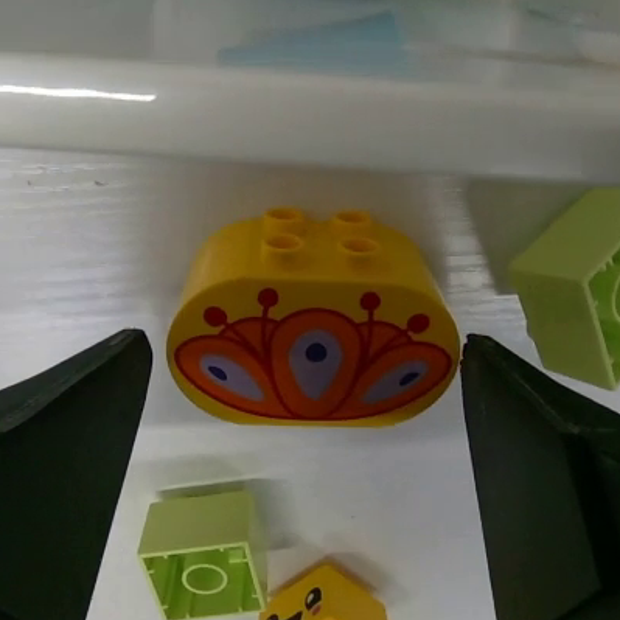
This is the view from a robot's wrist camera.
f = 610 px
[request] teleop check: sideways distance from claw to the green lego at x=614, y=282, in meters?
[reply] right: 0.069
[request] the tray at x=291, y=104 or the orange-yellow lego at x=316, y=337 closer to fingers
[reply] orange-yellow lego
